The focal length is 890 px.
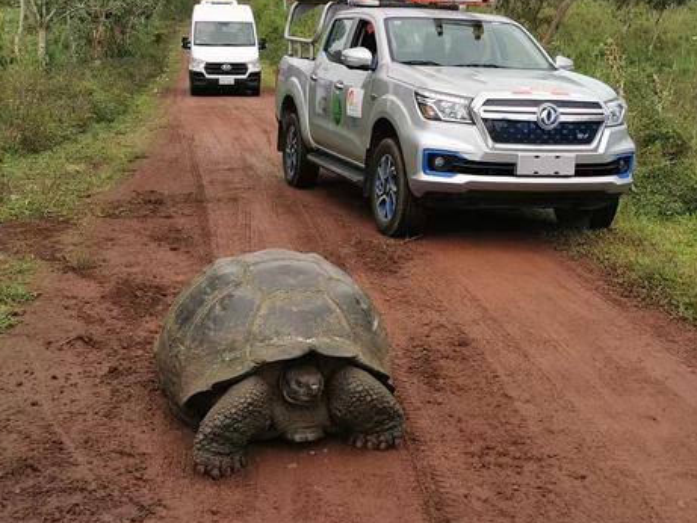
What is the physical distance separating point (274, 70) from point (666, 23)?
11107 millimetres

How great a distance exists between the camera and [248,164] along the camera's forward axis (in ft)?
37.1

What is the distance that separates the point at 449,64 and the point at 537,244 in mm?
1782

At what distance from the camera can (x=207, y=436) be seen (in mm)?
3683

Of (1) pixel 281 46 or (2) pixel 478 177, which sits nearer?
(2) pixel 478 177

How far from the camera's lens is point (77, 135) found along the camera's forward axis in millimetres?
13050

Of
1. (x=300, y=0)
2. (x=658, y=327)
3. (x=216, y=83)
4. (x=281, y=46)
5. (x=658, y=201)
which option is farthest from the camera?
(x=281, y=46)

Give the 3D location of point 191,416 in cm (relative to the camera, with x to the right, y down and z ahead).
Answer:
(-70, 69, 401)

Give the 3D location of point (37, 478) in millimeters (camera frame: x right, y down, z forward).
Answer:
(-1253, 872, 3642)

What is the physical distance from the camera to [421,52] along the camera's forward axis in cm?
783

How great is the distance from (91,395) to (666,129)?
6.93 m

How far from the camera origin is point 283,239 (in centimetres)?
745

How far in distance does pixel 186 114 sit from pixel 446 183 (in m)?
11.1

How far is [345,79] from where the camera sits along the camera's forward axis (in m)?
8.32

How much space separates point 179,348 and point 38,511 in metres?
0.94

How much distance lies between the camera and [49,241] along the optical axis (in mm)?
7301

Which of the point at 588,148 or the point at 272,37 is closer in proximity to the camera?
the point at 588,148

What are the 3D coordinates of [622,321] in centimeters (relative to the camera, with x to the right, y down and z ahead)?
(173, 38, 562)

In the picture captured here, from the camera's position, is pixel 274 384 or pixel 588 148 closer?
pixel 274 384

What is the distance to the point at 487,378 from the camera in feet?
15.4

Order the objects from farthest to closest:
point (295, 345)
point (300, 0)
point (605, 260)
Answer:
point (300, 0)
point (605, 260)
point (295, 345)

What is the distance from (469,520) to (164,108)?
620 inches

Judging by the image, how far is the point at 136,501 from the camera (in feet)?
11.5
